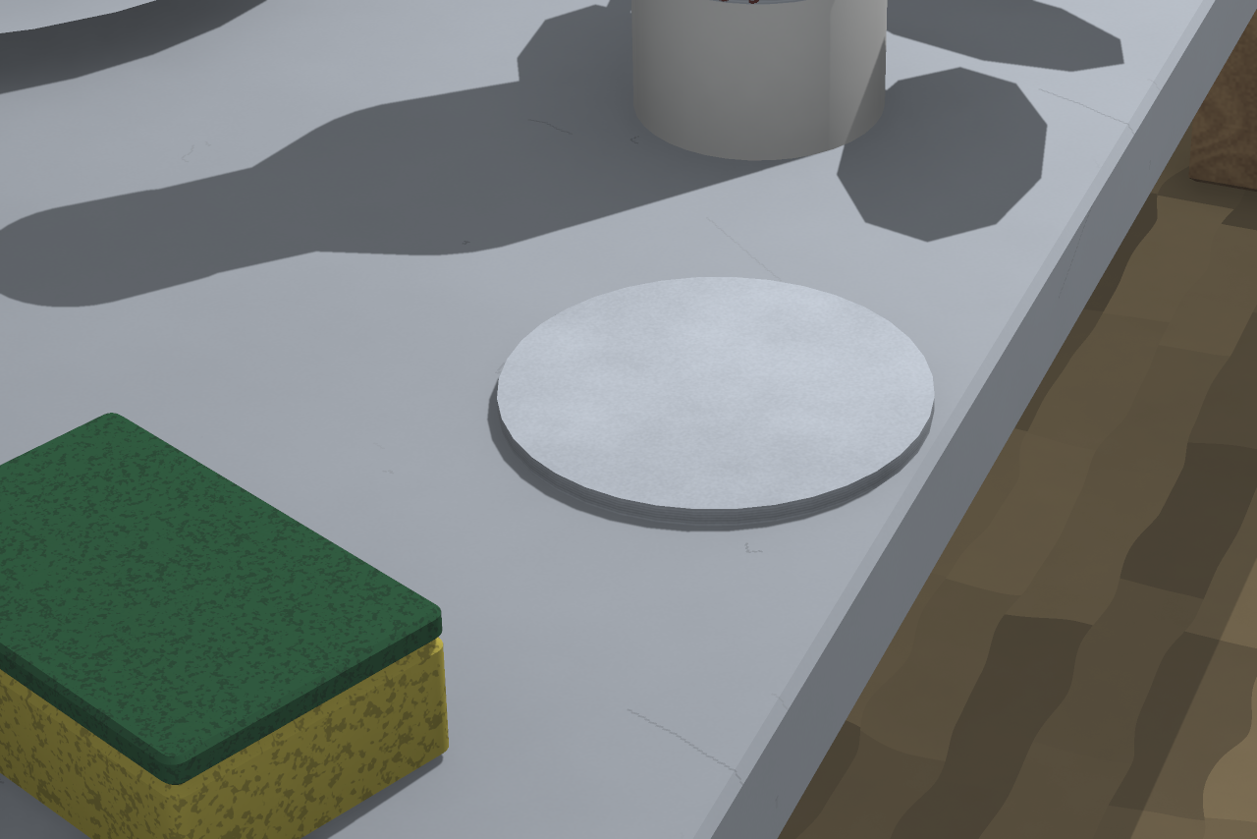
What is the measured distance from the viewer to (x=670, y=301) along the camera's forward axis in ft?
2.536

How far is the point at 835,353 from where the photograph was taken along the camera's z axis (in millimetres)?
754

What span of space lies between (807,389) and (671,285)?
0.168 ft

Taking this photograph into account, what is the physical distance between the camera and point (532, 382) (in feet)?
2.448

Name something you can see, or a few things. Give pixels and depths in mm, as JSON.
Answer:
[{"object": "coaster", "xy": [715, 401], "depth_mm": 739}]

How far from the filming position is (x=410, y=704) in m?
0.633

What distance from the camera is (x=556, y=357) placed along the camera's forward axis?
75.4 centimetres

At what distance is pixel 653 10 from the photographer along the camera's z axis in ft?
2.715

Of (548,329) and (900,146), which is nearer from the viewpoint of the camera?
(548,329)

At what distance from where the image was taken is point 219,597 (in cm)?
63.4

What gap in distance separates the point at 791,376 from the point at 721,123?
4.09 inches

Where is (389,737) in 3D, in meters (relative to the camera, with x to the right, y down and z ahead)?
(-0.042, 0.056, 0.632)

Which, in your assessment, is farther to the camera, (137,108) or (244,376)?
(137,108)

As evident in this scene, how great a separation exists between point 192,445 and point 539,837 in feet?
0.483

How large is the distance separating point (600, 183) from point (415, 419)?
106mm

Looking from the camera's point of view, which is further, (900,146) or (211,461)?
(900,146)

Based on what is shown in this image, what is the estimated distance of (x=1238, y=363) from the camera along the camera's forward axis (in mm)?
2082

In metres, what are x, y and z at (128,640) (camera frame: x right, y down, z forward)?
(-0.087, 0.038, 0.624)
